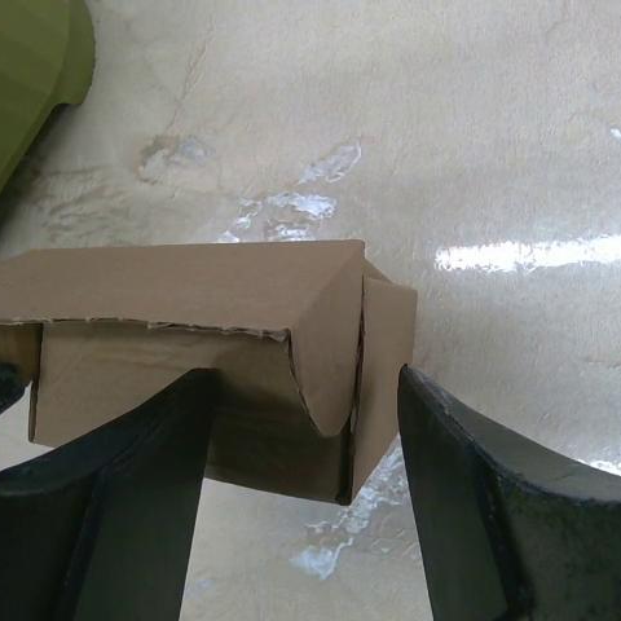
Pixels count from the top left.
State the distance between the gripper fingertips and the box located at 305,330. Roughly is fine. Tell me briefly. The straight-line distance between the gripper tips and the box located at 305,330 is 0.04 m.
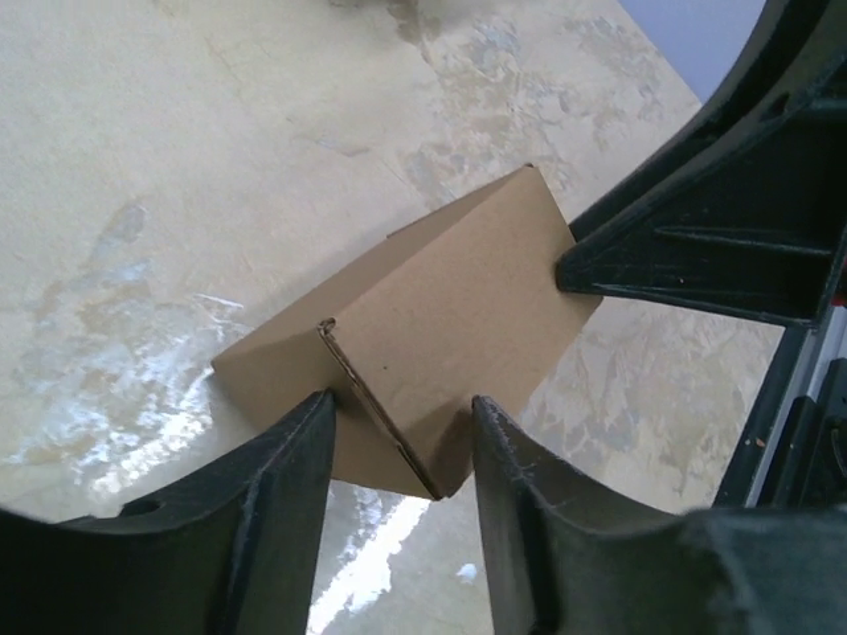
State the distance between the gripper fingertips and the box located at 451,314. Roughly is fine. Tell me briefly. The straight-line distance between the gripper tips and the box located at 451,314 is 0.03 m.
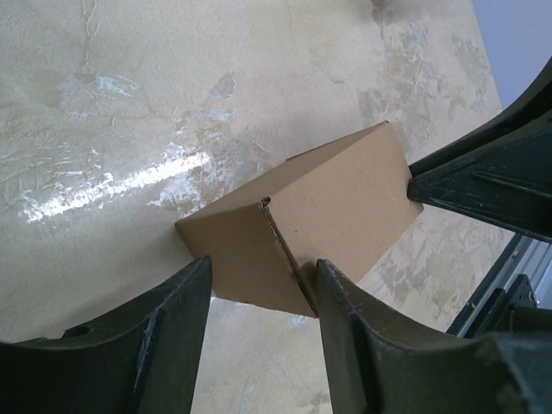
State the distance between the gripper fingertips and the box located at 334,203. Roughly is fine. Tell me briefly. The straight-line distance between the gripper tips and the box located at 334,203 is 0.05 m.
